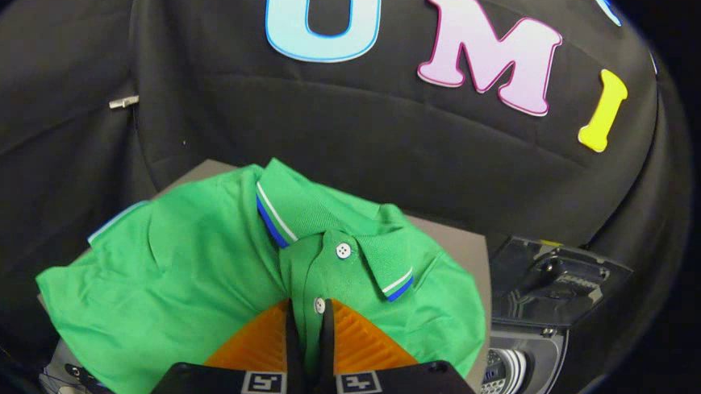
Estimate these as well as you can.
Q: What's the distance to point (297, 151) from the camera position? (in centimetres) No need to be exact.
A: 77 cm
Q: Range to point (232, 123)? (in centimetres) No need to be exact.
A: 74 cm
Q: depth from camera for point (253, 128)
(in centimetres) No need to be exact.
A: 74 cm
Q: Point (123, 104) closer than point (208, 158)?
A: yes
